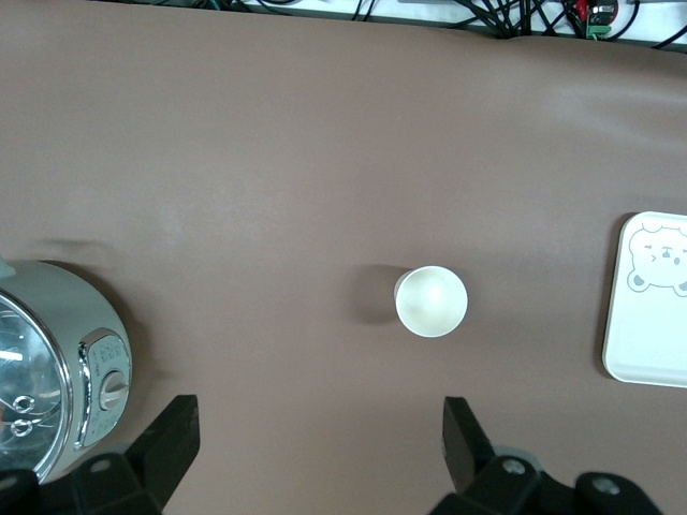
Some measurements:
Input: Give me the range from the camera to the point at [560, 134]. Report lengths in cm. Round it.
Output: About 53 cm
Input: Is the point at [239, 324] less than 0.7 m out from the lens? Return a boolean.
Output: True
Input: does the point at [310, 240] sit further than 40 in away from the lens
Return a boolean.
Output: False
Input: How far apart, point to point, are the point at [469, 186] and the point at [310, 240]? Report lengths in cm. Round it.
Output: About 21 cm
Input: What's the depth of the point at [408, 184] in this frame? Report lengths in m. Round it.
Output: About 0.52 m
